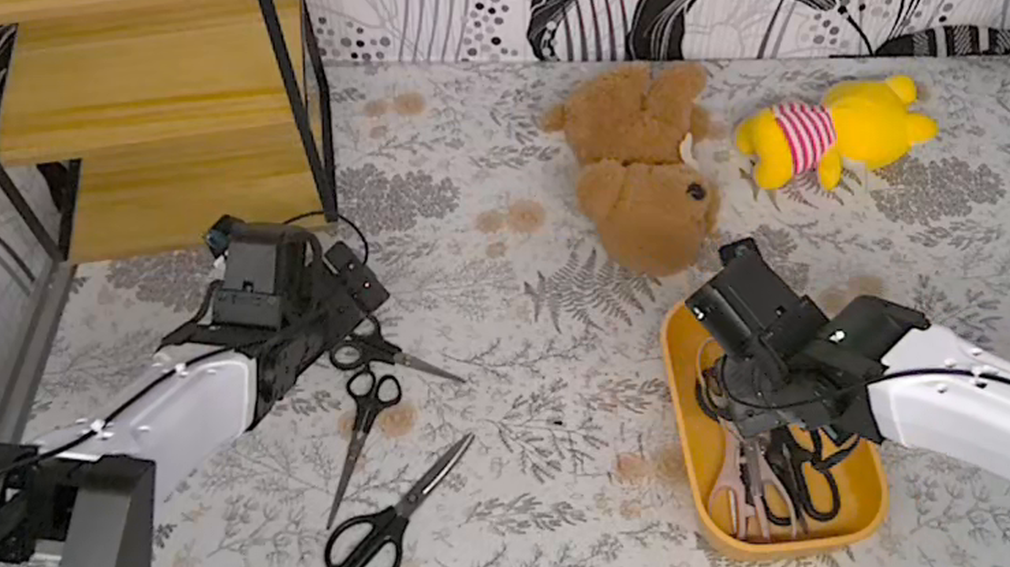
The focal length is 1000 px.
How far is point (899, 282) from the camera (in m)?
1.04
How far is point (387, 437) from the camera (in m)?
0.94
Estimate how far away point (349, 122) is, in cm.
118.5
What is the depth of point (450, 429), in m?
0.94
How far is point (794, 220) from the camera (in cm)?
108.7
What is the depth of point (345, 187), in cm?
111.9
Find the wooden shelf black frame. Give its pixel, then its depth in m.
(161, 90), 0.988 m
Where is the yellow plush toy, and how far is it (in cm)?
(778, 144), 107.3 cm
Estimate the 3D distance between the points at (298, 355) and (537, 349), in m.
0.33
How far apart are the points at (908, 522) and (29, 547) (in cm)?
70.4
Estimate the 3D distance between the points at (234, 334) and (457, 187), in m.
0.45
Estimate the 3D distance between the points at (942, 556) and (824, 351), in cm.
37.2
